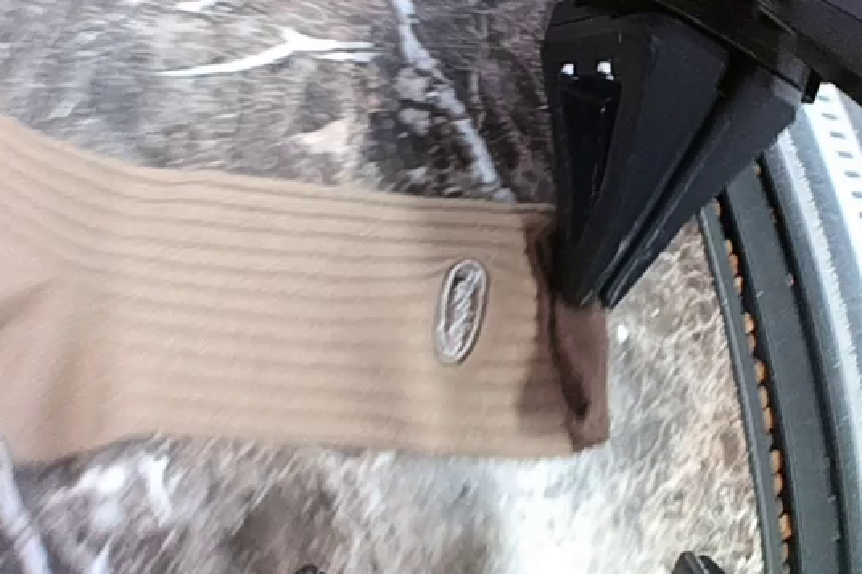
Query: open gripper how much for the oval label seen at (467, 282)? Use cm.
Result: Best guess: 1.3 cm.
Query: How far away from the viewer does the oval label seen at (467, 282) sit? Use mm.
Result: That's 157 mm.
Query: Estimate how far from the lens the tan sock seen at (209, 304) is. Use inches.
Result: 5.3 in.
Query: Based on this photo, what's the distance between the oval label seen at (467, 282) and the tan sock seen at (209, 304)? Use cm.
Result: ~7.2 cm
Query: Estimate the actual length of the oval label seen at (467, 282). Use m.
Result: My estimate is 0.030 m.
